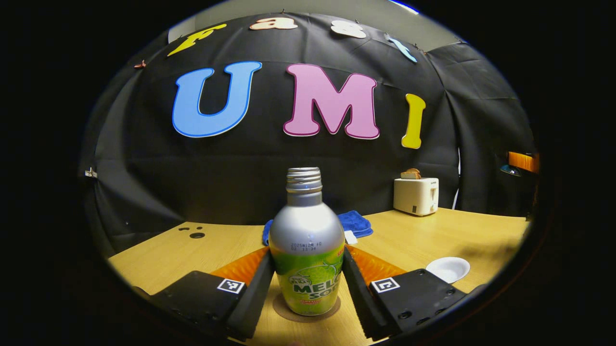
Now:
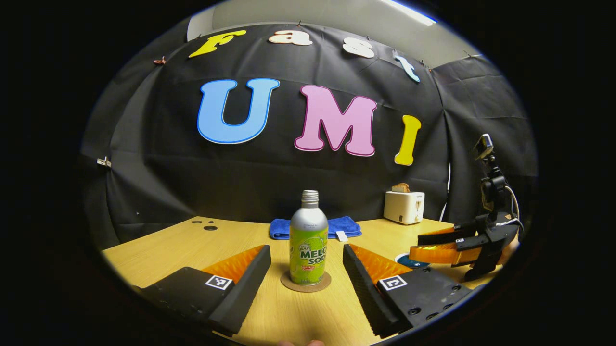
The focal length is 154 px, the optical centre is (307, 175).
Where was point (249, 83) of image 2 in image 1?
[227, 69]
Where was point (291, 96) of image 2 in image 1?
[277, 78]
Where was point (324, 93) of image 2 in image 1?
[315, 71]
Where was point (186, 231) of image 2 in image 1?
[173, 240]
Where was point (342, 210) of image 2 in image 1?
[347, 203]
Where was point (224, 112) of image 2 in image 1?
[200, 102]
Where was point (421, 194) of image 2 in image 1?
[435, 180]
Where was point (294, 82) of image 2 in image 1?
[279, 63]
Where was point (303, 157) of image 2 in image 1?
[296, 144]
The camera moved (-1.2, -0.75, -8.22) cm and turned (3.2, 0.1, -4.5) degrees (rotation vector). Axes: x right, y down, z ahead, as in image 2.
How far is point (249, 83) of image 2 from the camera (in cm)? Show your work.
Match in image 1: (227, 69)
Lens distortion: too large to triangulate
Depth ≈ 41.9 cm
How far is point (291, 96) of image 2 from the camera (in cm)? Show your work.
Match in image 1: (277, 78)
Lens distortion: too large to triangulate
Depth ≈ 45.4 cm
